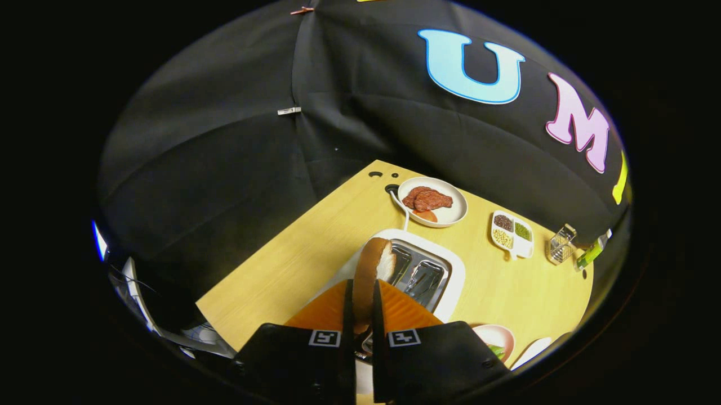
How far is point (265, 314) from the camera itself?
25.3 centimetres

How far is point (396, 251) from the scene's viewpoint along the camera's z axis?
19.5 cm

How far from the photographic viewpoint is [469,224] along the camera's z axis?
43.9cm

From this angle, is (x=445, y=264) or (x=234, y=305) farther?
(x=234, y=305)

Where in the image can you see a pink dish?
(498, 341)

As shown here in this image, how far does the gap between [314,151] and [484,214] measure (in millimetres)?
691

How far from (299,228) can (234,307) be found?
0.894ft

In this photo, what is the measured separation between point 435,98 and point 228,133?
658mm

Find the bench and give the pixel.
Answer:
[282, 264]

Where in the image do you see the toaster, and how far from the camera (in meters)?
(434, 276), 0.167 meters

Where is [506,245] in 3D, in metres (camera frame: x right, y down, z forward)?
(0.360, 0.104, 0.364)

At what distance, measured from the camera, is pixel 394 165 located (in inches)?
26.18

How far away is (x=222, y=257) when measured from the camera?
54.4 centimetres

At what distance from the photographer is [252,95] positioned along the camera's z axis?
40.7cm

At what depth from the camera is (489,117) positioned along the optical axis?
0.388 meters

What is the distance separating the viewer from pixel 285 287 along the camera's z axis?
0.305m

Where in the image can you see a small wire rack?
(560, 245)

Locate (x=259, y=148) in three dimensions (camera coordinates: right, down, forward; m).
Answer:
(-0.377, -0.250, 0.544)

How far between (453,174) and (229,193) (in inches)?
30.79

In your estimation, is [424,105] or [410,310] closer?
[410,310]

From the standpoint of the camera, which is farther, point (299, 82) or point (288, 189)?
point (288, 189)
